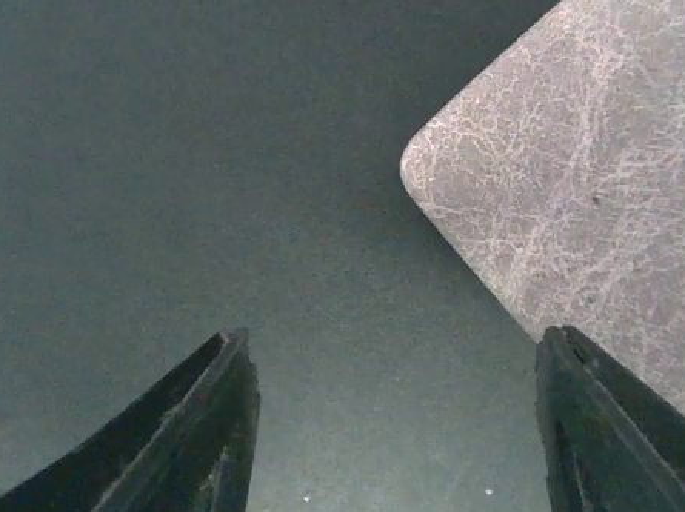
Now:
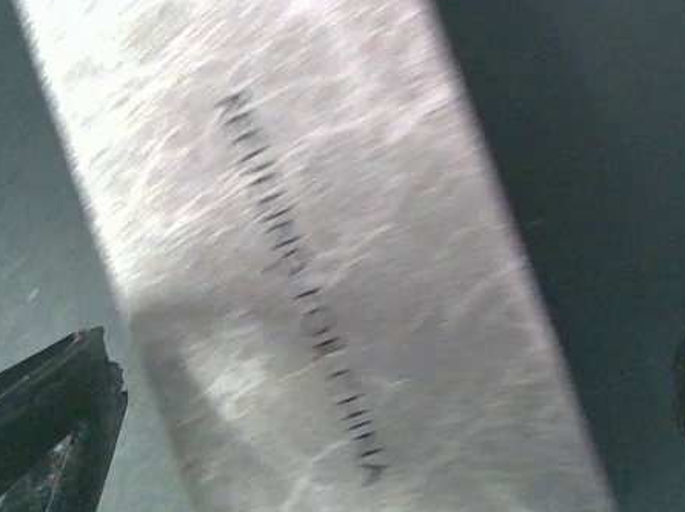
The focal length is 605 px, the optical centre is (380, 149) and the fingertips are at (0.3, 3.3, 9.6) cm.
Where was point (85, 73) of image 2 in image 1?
[543, 287]
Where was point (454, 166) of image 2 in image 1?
out of view
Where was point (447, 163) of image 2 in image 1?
out of view
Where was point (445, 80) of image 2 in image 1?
out of view
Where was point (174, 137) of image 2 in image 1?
[656, 315]
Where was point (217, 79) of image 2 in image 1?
[673, 248]
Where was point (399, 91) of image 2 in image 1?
out of view
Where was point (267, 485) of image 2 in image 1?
out of view
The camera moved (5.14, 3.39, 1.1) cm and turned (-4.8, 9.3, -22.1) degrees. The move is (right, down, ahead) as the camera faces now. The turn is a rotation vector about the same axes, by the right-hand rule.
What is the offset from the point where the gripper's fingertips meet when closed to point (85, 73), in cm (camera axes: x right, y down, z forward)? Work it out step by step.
Match in image 1: (543, 287)
Lens distortion: small
Corrected for the turn = (543, 287) rotated by (4.8, -9.3, 22.1) degrees = (390, 264)
Parallax in x = 390 - 85 = 305 px
Pixels from centre = 390 - 380 = 10 px
Depth = (focal length × move right - pixels from centre × move ahead) / parallax = (605 × 5.14 - 10 × 1.1) / 305 = (3109.7 - 11) / 305 = 3098.7 / 305 = 10.2 cm
Right of the camera = (x - centre x) × depth / focal length = (85 - 380) × 10.2 / 605 = -5.0 cm
Down from the camera = (y - centre y) × depth / focal length = (73 - 149) × 10.2 / 605 = -1.3 cm
From the fingertips = (right, down, depth) - fingertips = (-5.0, -1.3, 10.2) - (0.3, 3.3, 9.6) = (-5.3, -4.6, 0.6) cm
Between the fingers? no
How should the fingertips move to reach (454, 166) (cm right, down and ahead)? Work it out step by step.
Match in image 1: out of view, so can't triangulate
Depth by eye ≈ 9.6 cm
Right of the camera = (x - centre x) × depth / focal length = (454 - 380) × 9.6 / 605 = 1.2 cm
Down from the camera = (y - centre y) × depth / focal length = (166 - 149) × 9.6 / 605 = 0.3 cm
From the fingertips = (right, down, depth) - fingertips = (1.2, 0.3, 9.6) - (0.3, 3.3, 9.6) = (0.9, -3.0, 0.0) cm
Between the fingers? no
